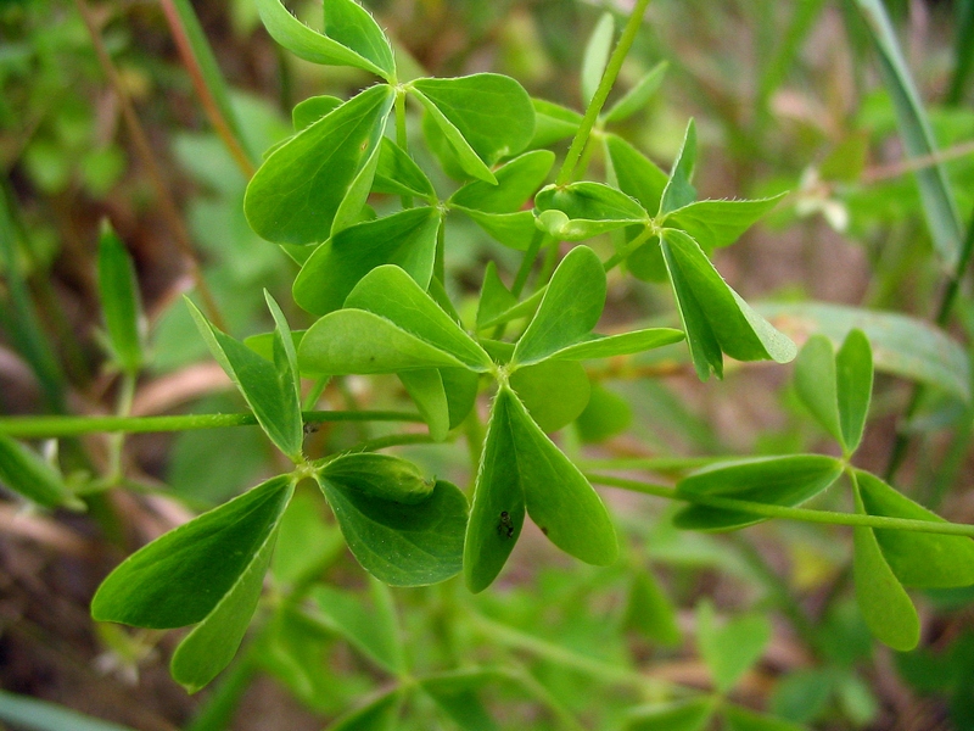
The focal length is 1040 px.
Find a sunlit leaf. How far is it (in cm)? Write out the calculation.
Position in the image: (194, 563)
Edges: (96, 619), (291, 492)
Span in the image = sqrt((291 - 96)^2 + (619 - 492)^2) = 233 px
Actual span: about 1.7 cm
Depth = focal length * actual span / span in the image = 1040 * 1.7 / 233 = 7.6 cm
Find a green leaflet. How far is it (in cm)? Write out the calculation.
Position in the image: (532, 491)
Edges: (498, 391), (586, 562)
Span in the image = sqrt((586 - 498)^2 + (562 - 391)^2) = 192 px
Actual span: about 1.4 cm
Depth = focal length * actual span / span in the image = 1040 * 1.4 / 192 = 7.6 cm
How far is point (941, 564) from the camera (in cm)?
8.1
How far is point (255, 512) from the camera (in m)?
0.076
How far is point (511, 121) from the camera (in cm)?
8.0
